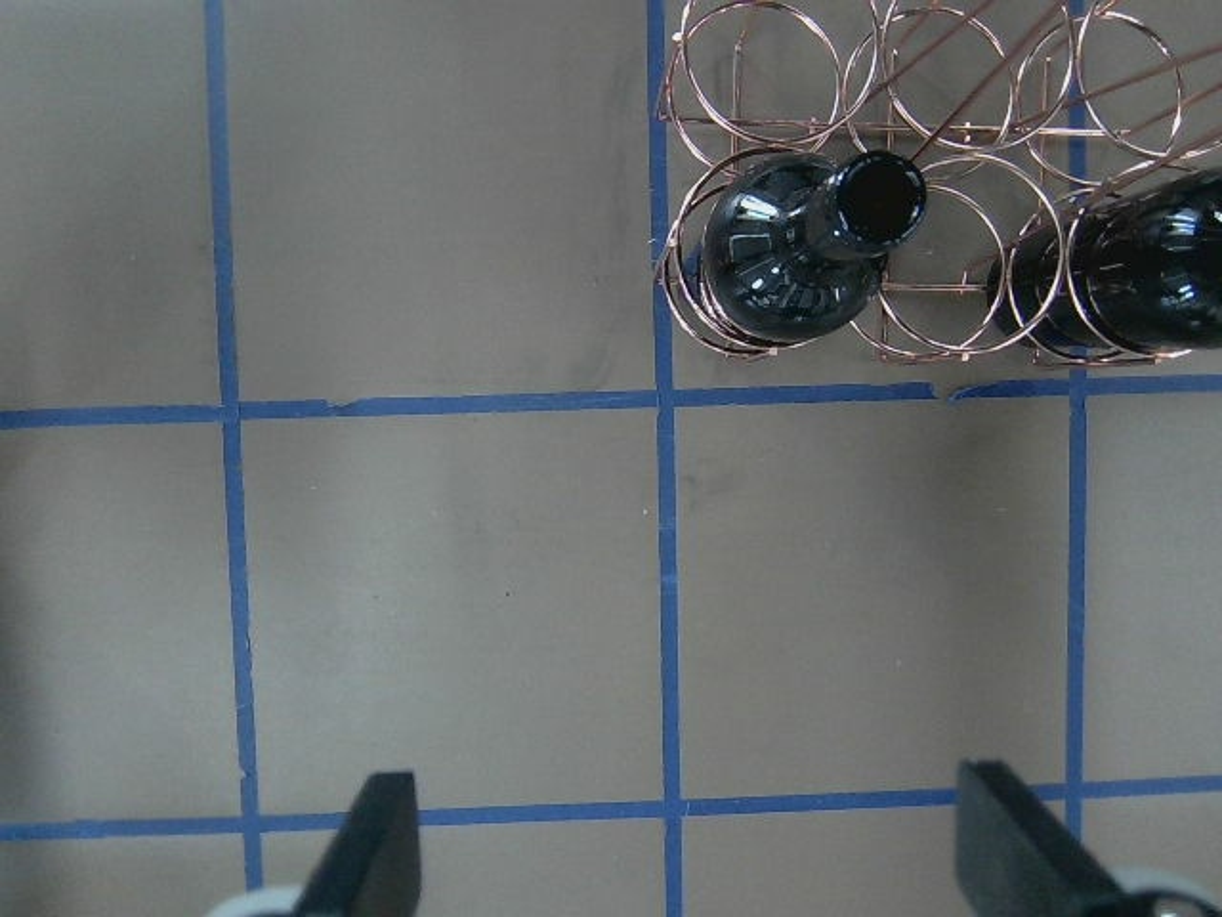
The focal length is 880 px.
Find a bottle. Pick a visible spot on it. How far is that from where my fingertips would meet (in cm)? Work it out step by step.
Where the fingertips would meet: pixel (682, 784), depth ≈ 16.0 cm
Bottle: pixel (804, 230), depth ≈ 28.7 cm
Forward = object depth - fingertip depth = 28.7 - 16.0 = 12.7 cm
Right of the fingertips ≈ 4.8 cm
Down from the fingertips ≈ -13.2 cm
Distance = √(forward² + right² + down²) = √(12.7² + 4.8² + (-13.2)²) = 18.9 cm
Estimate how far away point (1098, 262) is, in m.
0.379
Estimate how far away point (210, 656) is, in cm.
50.5
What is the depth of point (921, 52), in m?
0.493
